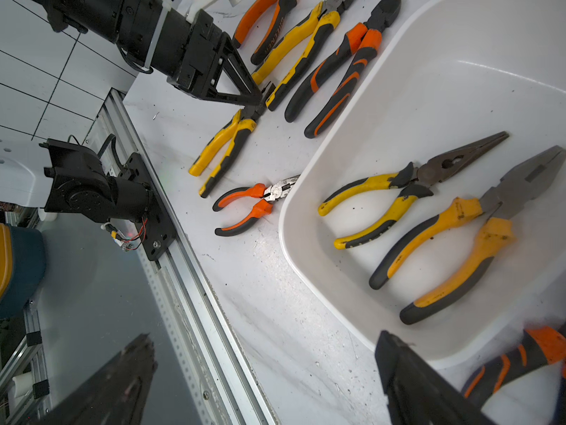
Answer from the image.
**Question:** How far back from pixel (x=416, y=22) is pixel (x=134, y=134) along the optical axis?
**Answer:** 27.4 centimeters

